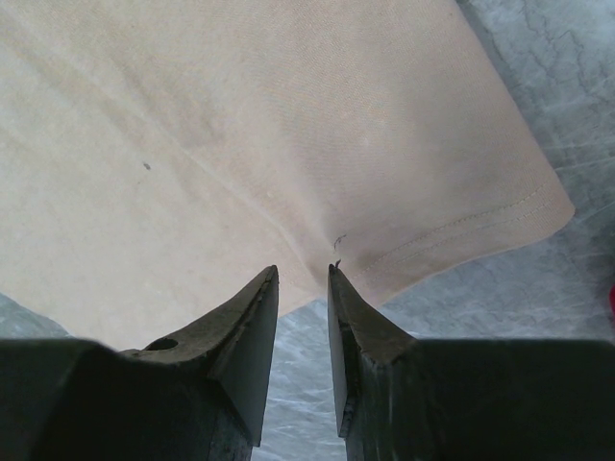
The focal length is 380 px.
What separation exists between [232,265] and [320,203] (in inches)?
3.01

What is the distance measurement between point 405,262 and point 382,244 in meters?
0.014

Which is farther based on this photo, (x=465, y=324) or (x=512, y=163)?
(x=465, y=324)

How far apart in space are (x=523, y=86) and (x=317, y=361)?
220 mm

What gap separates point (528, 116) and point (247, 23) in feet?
0.362

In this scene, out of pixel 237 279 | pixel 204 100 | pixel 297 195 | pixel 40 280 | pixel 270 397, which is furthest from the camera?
pixel 270 397

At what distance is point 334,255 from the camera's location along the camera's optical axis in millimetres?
193

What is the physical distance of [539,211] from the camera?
0.489ft

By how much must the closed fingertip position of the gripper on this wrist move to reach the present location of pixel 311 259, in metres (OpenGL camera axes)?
(0.004, 0.002, -0.053)

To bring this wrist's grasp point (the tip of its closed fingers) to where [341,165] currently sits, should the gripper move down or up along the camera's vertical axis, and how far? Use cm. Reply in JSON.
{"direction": "up", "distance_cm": 4.5}

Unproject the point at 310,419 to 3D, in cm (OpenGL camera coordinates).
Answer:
(-0.4, -17.6, -34.7)

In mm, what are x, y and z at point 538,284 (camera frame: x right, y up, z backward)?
(118, -30, -198)

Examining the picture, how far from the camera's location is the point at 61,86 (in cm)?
16.1

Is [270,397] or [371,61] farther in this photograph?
[270,397]

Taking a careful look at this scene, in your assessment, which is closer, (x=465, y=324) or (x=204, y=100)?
(x=204, y=100)

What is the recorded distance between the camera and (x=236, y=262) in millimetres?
219

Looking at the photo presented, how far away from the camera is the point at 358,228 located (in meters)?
0.180

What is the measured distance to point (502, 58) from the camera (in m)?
0.131

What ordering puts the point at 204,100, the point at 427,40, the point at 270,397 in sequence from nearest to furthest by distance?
the point at 427,40
the point at 204,100
the point at 270,397

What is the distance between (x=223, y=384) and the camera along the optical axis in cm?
6.8

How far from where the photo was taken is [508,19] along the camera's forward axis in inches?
4.84

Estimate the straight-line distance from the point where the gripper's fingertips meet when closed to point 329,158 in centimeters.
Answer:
5.1

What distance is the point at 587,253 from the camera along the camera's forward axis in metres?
0.180

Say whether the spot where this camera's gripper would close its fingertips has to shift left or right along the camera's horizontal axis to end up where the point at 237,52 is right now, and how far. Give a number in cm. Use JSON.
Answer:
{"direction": "left", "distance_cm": 2.4}

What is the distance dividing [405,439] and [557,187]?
140mm

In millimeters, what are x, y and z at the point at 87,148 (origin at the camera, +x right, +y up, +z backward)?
(-110, 39, -181)

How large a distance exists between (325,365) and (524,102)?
217mm
